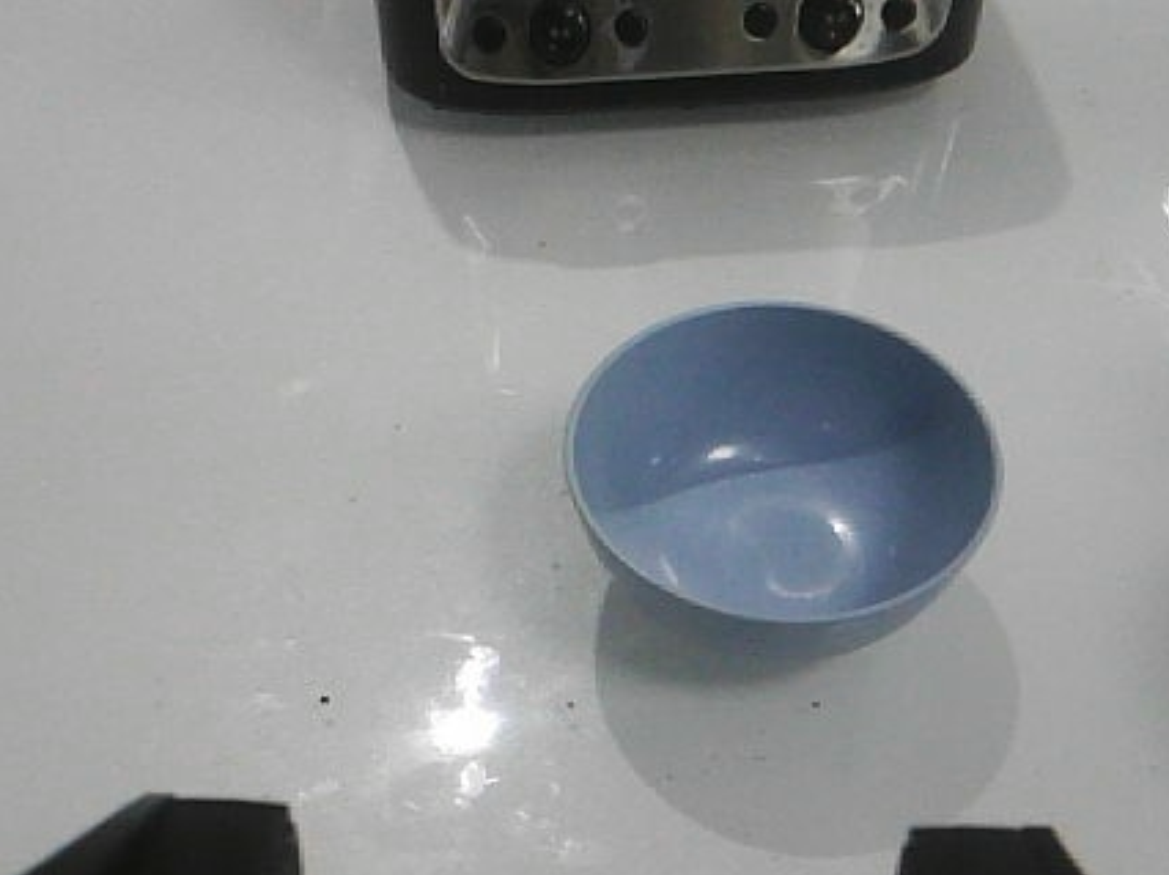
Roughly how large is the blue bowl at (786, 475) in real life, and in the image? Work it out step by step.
Physical size ≈ 13.0 cm
Opposite edges: (590, 380), (958, 564)
Size in pixels = √((958 − 590)² + (564 − 380)²) = 411 px
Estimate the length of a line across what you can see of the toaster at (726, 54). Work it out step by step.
Physical size ≈ 25.8 cm
Opposite edges: (385, 54), (967, 54)
Size in pixels = 967 − 385 = 582 px
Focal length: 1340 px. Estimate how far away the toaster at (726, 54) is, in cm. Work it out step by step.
Distance = focal length × physical size / size in pixels = 1340 × 25.8 / 582 = 59.4 cm
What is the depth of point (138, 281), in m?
0.555
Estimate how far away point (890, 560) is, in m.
0.445
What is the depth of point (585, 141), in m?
0.608
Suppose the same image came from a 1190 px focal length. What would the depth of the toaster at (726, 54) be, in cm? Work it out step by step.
Distance = focal length × physical size / size in pixels = 1190 × 25.8 / 582 = 52.8 cm
